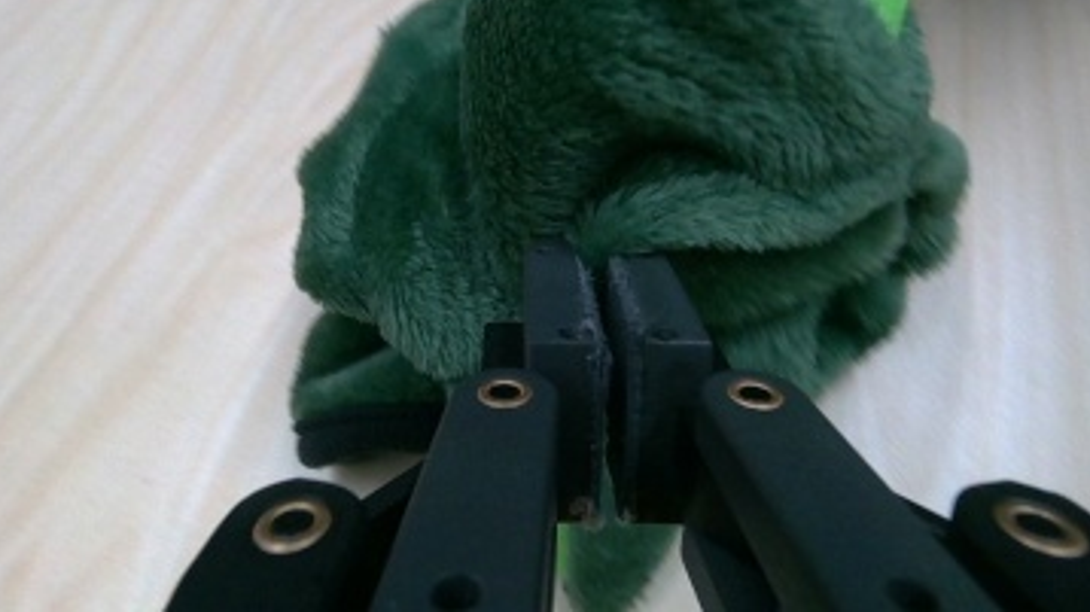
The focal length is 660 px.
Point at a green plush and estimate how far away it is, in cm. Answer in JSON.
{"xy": [650, 92], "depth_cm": 9.1}
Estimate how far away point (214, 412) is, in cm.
16.7
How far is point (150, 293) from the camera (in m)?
0.19
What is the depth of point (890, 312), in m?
0.16
